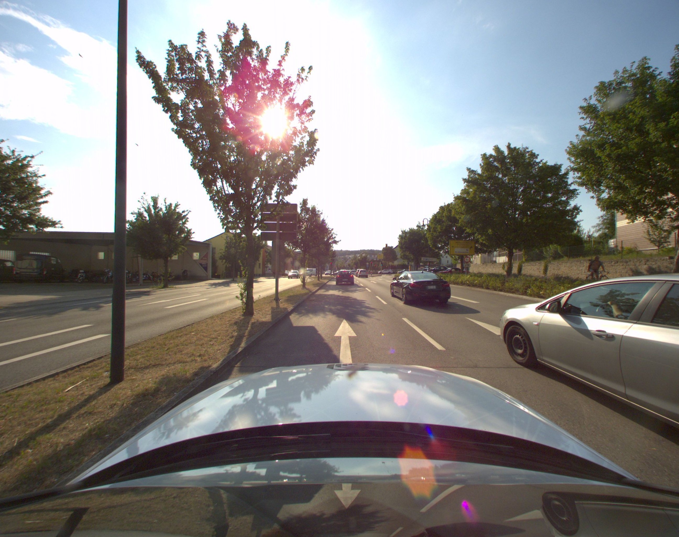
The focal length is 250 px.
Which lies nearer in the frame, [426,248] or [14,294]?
[14,294]

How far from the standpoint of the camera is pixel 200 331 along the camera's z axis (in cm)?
582

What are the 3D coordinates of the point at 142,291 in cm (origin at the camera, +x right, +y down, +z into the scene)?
(-1497, 180, 1883)

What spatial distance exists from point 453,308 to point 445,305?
0.68m

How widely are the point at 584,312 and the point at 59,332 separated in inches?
420

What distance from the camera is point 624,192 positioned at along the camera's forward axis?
7.20 m

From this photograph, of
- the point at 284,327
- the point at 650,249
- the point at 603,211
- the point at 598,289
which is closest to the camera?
the point at 598,289

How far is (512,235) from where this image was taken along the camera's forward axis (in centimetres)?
1497

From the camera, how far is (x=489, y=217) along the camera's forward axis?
17.3 metres

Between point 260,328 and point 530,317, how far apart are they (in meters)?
5.28

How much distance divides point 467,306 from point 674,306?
25.7ft

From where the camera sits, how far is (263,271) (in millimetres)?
65104

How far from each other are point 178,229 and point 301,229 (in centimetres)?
1155

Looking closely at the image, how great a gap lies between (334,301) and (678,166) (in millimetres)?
10813

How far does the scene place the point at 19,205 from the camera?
450 inches

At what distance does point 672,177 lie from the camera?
5.82 m

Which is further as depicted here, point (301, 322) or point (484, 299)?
point (484, 299)

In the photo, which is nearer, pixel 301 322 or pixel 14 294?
pixel 301 322

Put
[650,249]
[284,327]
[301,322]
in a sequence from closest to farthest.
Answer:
[284,327]
[301,322]
[650,249]

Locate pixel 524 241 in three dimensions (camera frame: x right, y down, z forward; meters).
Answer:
(12.04, -1.67, 17.00)

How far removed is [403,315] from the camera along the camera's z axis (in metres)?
8.04

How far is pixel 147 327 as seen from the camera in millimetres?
6775

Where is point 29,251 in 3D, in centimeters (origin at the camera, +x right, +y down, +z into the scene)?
(-3852, -188, 3114)
